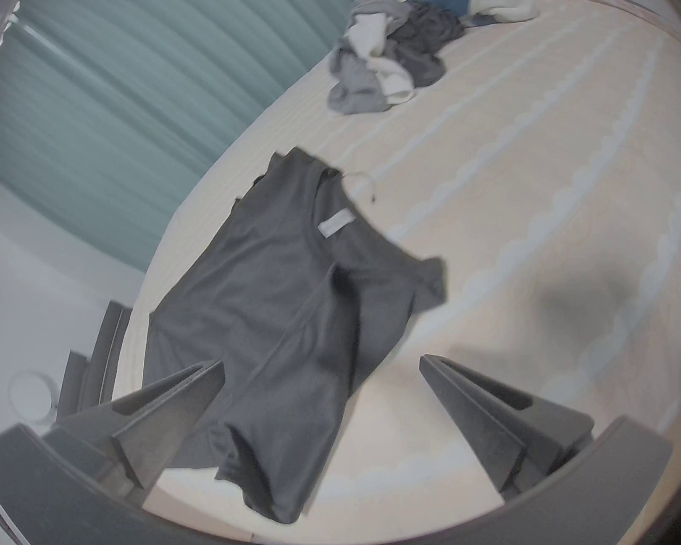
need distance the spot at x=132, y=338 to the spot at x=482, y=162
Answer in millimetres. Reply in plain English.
~1057 mm
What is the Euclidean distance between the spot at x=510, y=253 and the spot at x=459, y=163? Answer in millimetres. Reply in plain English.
96 mm
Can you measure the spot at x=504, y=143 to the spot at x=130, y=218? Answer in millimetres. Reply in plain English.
I get 2432 mm.
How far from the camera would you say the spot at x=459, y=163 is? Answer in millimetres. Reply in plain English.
I'd estimate 169 mm.
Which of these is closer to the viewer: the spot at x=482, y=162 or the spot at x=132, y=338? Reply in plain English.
The spot at x=482, y=162.
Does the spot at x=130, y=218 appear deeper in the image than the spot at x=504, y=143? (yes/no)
yes
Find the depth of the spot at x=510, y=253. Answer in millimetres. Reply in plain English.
Maybe 123 mm.
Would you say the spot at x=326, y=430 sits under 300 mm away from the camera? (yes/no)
yes
